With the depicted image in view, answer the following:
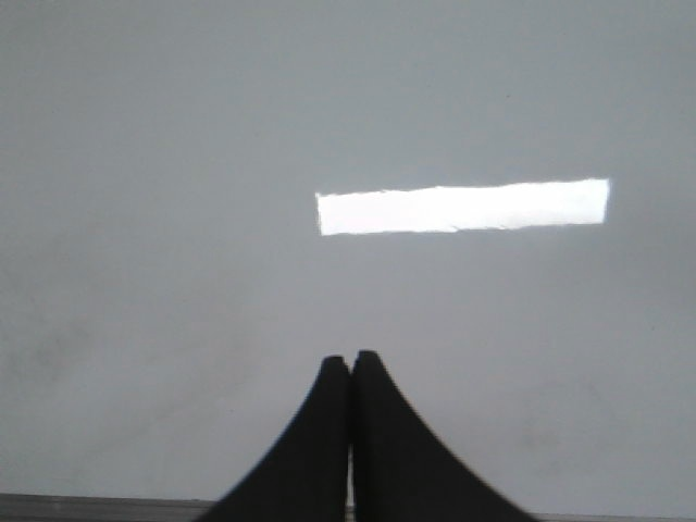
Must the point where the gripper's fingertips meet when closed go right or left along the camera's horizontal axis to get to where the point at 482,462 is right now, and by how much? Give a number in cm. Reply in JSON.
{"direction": "right", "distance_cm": 6.0}

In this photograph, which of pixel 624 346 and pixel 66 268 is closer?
pixel 624 346

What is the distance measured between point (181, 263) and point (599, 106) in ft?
0.85

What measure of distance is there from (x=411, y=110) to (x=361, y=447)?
267 mm

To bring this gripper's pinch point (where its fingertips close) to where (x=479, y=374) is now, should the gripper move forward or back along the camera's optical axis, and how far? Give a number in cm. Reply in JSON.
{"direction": "forward", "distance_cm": 14.6}

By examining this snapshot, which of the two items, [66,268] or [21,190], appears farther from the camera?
[21,190]

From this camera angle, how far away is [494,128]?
0.32m

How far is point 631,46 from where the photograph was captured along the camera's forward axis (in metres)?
0.32

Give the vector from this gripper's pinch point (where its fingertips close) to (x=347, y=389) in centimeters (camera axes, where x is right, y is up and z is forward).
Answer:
(-0.2, 0.7, -2.1)

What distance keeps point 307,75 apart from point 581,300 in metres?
0.21

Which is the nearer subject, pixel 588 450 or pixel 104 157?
pixel 588 450

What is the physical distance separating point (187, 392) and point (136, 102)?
0.632 ft

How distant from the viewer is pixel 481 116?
319mm

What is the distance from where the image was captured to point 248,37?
358 millimetres

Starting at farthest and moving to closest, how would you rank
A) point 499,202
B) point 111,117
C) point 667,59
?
1. point 111,117
2. point 667,59
3. point 499,202

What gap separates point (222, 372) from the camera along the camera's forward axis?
0.909ft

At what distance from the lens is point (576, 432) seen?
0.25 m

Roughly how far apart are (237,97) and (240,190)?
0.221 ft

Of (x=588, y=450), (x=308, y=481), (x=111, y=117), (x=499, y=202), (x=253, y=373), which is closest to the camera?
(x=308, y=481)

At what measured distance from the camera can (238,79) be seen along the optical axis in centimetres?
34.7

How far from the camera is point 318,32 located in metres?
0.35

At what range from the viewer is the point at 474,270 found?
0.28 m

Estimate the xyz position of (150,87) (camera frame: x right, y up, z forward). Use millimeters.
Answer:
(-132, 106, 352)

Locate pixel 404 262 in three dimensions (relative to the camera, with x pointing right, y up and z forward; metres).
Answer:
(0.028, -0.007, 0.290)

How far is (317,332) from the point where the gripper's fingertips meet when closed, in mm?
165

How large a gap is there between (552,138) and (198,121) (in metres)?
0.22

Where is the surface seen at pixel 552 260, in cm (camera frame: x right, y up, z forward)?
(10.6, -0.6, 28.2)
